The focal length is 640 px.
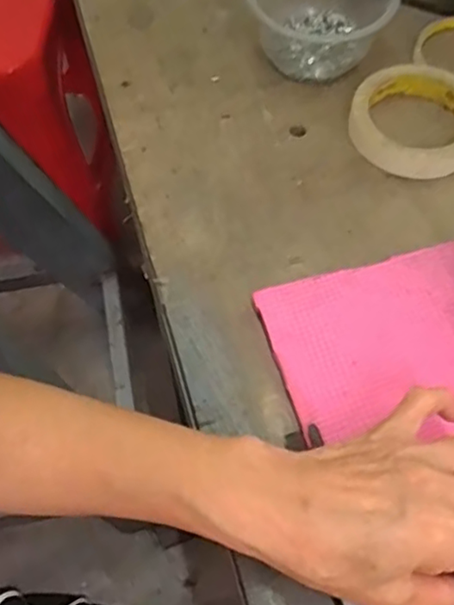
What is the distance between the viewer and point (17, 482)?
0.317m

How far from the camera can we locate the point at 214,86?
522 millimetres

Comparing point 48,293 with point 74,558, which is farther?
point 48,293

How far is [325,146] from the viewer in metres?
0.496

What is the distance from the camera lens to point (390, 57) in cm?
53.0

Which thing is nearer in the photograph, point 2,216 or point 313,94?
point 313,94

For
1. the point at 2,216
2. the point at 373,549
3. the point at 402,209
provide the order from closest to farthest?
the point at 373,549 < the point at 402,209 < the point at 2,216

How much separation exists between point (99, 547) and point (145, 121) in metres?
0.737

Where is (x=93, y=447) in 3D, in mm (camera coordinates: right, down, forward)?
(-66, 72, 319)

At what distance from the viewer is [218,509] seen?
29.7cm

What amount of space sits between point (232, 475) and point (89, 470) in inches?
2.79

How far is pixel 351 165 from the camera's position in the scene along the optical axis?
1.601 feet

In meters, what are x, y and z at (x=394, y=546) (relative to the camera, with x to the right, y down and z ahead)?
(0.072, 0.106, 0.286)

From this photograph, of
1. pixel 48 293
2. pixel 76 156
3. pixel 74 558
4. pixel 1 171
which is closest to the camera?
pixel 1 171

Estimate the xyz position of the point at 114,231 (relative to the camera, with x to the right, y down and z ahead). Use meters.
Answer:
(-0.214, -0.134, 1.212)

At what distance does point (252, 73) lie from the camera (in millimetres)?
527

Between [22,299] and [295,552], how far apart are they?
1.043 m

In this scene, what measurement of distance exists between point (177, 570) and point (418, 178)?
751mm

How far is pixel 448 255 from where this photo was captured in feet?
1.447

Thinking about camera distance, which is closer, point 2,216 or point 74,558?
point 2,216

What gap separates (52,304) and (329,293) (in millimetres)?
913

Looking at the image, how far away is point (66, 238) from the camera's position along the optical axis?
0.939m

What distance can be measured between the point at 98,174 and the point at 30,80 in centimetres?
26.3
